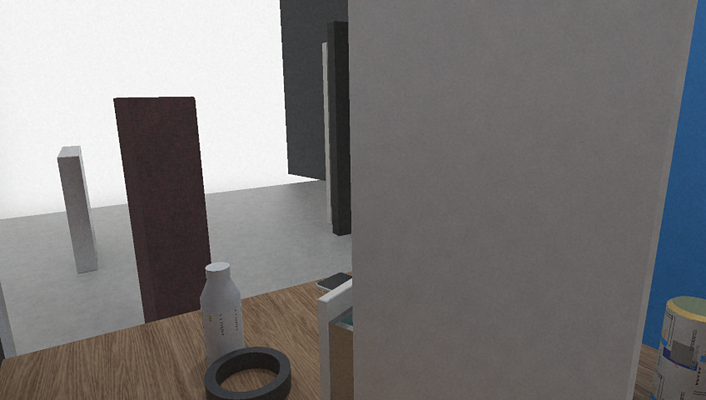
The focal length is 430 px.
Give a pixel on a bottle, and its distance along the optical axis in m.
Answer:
[221, 312], 0.538 m

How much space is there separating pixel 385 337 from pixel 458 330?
69 millimetres

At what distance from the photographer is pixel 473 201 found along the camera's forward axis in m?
0.292

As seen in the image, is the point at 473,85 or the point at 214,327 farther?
the point at 214,327

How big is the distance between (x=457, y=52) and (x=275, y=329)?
509 millimetres

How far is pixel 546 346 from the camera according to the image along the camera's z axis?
28.3 centimetres

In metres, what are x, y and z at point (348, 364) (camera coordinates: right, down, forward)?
(-0.005, 0.165, 0.430)

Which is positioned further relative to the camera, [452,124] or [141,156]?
[141,156]

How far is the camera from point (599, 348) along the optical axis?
0.869 feet

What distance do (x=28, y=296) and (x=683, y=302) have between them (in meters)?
2.788

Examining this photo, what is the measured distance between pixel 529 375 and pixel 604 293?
80 millimetres

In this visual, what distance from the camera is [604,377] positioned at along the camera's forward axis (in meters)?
0.266

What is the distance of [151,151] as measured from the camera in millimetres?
1121

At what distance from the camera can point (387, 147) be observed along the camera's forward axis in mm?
322

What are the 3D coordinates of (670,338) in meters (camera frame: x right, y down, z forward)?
(0.321, 0.140, 0.433)

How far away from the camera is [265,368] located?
0.556 metres

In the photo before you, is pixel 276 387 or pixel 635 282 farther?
pixel 276 387

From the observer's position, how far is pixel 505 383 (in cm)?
30.6
